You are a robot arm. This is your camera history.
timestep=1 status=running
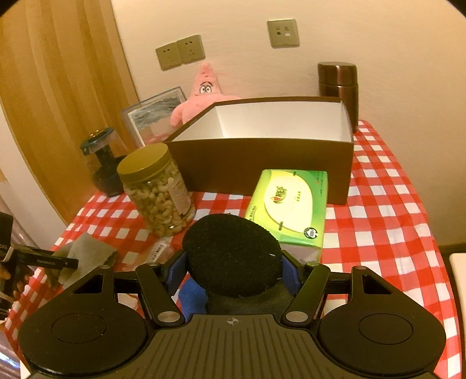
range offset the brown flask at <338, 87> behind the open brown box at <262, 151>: 12.5 cm
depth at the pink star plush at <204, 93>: 59.0 cm
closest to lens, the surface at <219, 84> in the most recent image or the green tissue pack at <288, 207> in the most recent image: The green tissue pack at <288, 207> in the most recent image
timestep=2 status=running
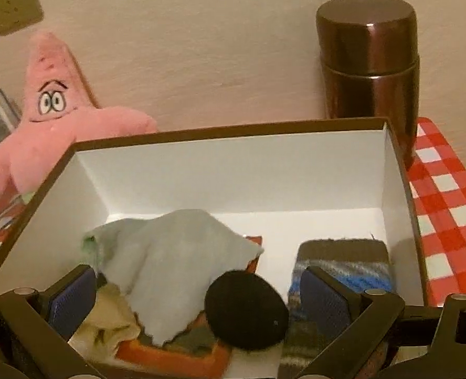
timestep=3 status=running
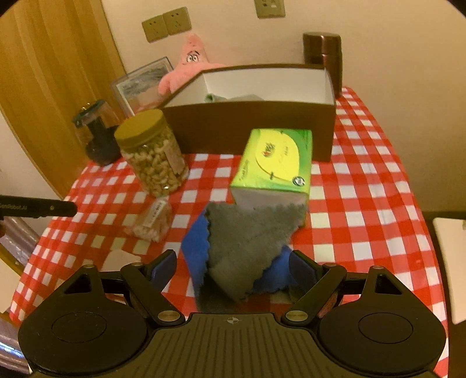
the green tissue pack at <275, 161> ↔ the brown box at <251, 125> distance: 12.4 cm
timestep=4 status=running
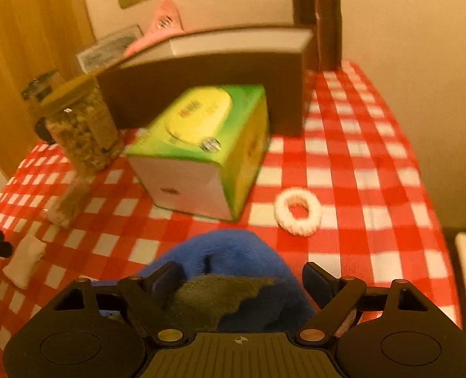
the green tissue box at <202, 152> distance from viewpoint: 17.8 cm
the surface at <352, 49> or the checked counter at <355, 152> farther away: The surface at <352, 49>
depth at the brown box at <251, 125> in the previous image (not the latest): 36.4 cm
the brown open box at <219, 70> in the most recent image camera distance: 27.1 cm
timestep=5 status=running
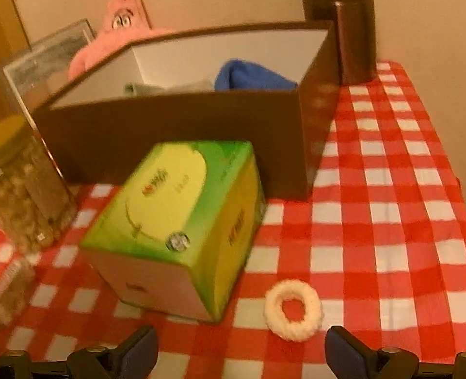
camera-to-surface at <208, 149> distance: 30.3 cm
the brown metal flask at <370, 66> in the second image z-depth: 35.9 cm
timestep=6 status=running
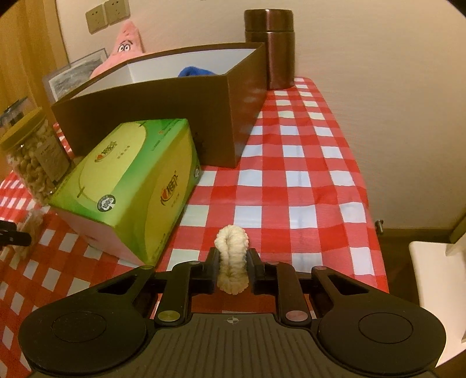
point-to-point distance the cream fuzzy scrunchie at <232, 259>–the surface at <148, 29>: 66.0 cm
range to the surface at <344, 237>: 18.5 cm
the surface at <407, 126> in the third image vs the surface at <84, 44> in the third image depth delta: 18.9 cm
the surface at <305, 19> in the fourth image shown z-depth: 41.7 cm
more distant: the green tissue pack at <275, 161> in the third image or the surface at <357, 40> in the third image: The surface at <357, 40> in the third image
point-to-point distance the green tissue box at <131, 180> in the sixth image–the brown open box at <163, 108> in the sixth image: 11.5 cm
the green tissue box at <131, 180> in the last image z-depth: 15.0 cm
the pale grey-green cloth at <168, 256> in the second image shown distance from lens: 38.6 cm
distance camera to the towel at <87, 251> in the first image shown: 34.9 cm
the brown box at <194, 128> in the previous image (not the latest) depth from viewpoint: 33.9 cm
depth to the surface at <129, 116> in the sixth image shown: 24.1 cm
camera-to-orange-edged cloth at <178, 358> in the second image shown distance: 32.4 cm
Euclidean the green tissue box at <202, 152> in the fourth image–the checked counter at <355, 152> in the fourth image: 19.9 cm
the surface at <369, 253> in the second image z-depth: 34.4 cm
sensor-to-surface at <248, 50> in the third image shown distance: 57.8 cm
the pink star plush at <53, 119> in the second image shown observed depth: 44.0 cm
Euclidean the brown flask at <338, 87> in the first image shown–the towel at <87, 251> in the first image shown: 68.2 cm
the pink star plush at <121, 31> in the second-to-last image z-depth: 60.2 cm
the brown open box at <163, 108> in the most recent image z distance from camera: 22.1 cm
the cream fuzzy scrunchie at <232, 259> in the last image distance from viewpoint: 13.9 cm
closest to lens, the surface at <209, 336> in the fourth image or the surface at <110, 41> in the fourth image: The surface at <209, 336> in the fourth image
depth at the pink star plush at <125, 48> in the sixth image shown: 43.6 cm
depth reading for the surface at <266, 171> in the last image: 26.0 cm
